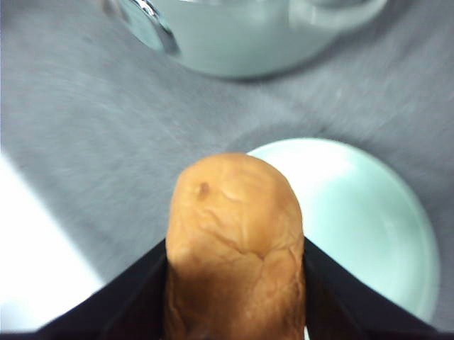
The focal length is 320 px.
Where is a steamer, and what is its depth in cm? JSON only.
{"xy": [241, 36], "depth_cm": 24.0}
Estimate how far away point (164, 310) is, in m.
0.098
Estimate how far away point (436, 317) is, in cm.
27.4
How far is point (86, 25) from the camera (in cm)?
36.4
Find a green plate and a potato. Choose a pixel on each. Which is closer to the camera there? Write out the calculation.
Green plate: pixel (369, 213), depth: about 28.8 cm
Potato: pixel (234, 213), depth: about 9.6 cm
Depths: 9.6 < 28.8
Answer: potato
